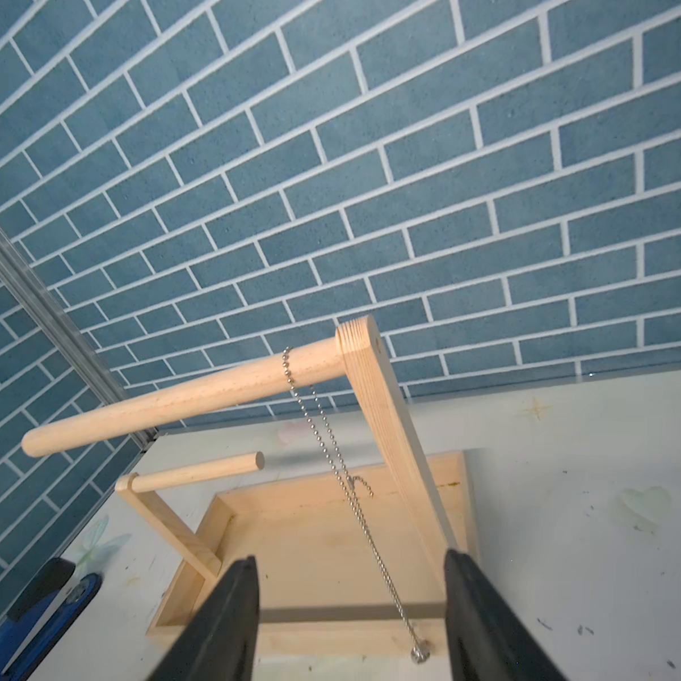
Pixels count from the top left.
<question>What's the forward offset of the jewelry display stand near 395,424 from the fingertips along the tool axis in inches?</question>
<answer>4 inches in the pointing direction.</answer>
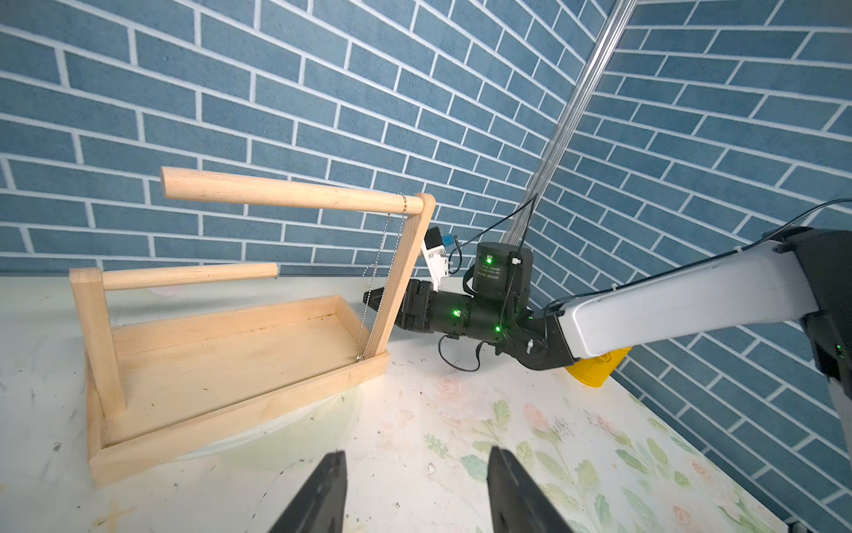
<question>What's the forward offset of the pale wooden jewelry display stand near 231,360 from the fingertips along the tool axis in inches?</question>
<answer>9 inches in the pointing direction.</answer>
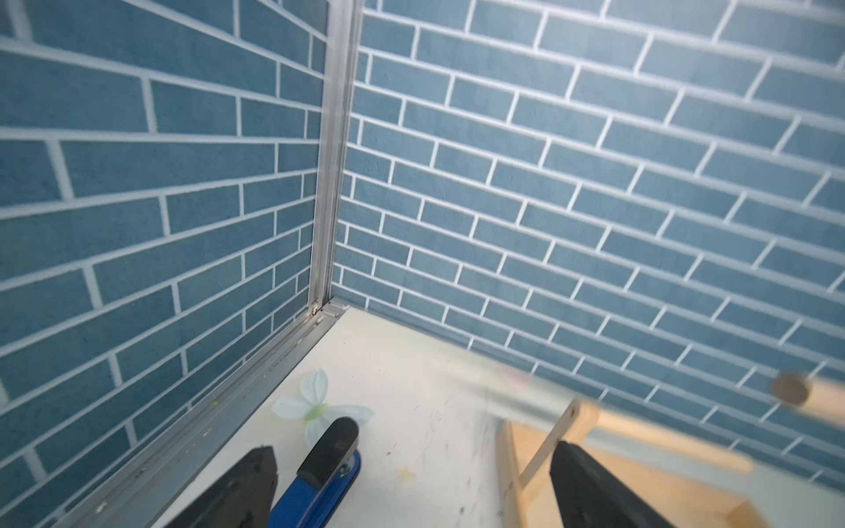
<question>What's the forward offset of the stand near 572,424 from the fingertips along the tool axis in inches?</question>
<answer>4 inches in the pointing direction.</answer>
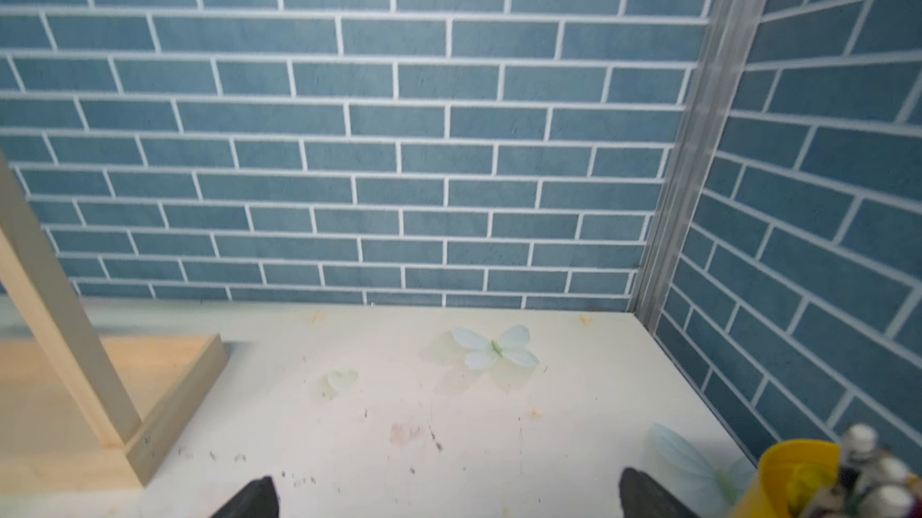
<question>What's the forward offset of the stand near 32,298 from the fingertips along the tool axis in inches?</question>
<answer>5 inches in the pointing direction.</answer>
